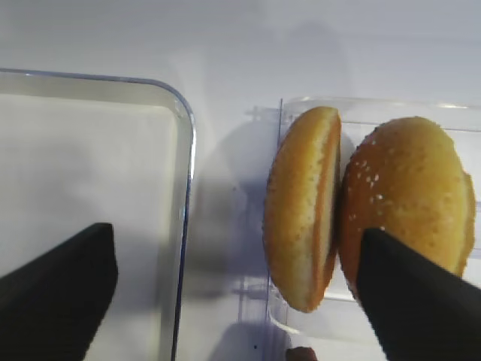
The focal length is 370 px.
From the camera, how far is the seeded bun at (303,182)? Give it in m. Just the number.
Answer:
0.139
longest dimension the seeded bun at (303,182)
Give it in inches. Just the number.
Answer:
3.3
